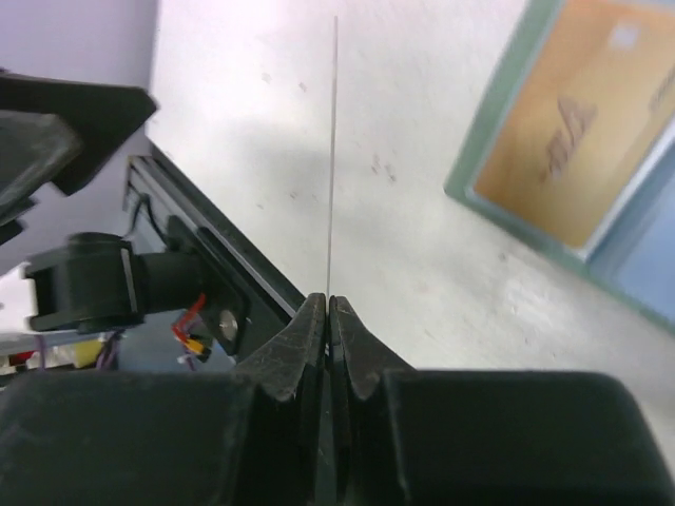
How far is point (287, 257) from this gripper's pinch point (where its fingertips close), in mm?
189

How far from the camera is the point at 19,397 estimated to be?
3.2 centimetres

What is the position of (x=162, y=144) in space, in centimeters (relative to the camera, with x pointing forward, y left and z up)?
(53.6, 22.3, 13.8)

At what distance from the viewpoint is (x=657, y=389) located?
155 millimetres

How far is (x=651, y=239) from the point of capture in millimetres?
147

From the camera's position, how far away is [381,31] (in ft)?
0.81

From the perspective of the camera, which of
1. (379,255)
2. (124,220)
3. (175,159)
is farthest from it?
(124,220)

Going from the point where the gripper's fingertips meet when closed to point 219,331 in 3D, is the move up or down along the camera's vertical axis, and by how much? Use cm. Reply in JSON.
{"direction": "down", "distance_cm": 6.2}

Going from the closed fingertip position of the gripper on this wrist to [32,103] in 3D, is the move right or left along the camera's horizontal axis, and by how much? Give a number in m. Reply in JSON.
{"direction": "left", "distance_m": 0.143}

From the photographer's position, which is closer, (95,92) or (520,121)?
(520,121)

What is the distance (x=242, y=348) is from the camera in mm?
400

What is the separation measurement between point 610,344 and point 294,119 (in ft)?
0.82

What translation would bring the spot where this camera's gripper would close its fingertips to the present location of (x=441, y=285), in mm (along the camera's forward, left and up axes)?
(76, -61, 0)

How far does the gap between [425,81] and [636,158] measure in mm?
114

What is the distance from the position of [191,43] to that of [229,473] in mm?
507

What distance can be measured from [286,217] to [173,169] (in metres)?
0.26

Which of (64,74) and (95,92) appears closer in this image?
(95,92)

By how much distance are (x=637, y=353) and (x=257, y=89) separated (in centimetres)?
32.2

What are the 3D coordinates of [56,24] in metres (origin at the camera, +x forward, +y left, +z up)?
(0.501, 0.340, 0.277)

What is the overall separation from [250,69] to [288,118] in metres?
0.08

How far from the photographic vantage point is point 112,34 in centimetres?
53.9

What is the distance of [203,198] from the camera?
0.45 meters

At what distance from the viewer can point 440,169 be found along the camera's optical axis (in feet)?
0.73

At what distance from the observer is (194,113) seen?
455 millimetres

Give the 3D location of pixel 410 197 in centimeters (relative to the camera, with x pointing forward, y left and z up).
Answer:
(23.8, -4.3, 3.1)

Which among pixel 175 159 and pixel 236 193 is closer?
pixel 236 193

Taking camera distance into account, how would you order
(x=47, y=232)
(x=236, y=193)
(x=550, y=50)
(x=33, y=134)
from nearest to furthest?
(x=33, y=134) → (x=550, y=50) → (x=236, y=193) → (x=47, y=232)
